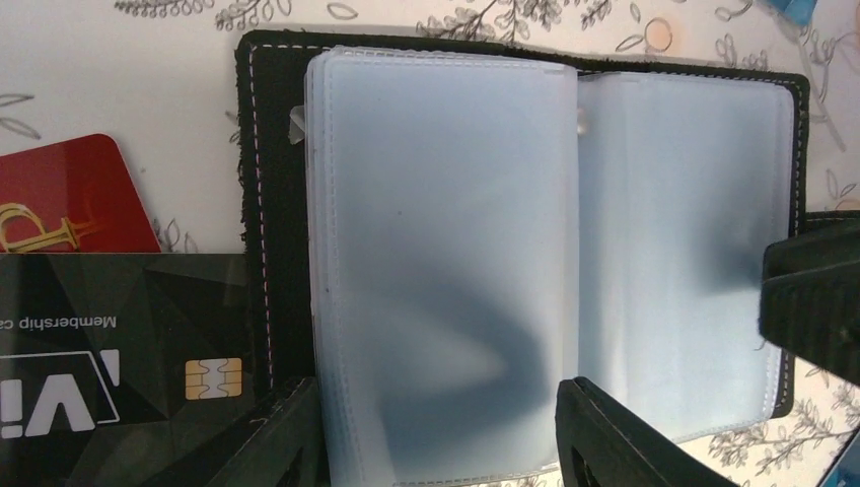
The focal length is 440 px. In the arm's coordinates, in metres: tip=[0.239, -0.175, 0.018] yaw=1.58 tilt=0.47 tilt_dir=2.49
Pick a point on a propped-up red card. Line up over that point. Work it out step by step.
Propped-up red card: at (70, 202)
Where the gripper would land: (440, 401)
Offset right in the picture ~ -0.072 m
Offset up in the picture ~ 0.044 m
Picture right, in the arm's axes = (cos(yaw), sin(yaw)) = (cos(1.58), sin(1.58)) = (-0.009, 1.000)
Picture up, in the arm's axes = (-sin(yaw), cos(yaw)) = (-1.000, -0.009)
Move = offset right * picture right + offset up * picture up = -0.072 * (-0.009, 1.000) + 0.044 * (-1.000, -0.009) = (-0.043, -0.072) m
New position = tip + move = (0.239, -0.175) + (-0.043, -0.072) = (0.196, -0.247) m
Length of the move = sqrt((-0.043)**2 + (-0.072)**2) = 0.084 m
Lined up to begin with (within 0.02 m)? 0.084 >= 0.02, so no
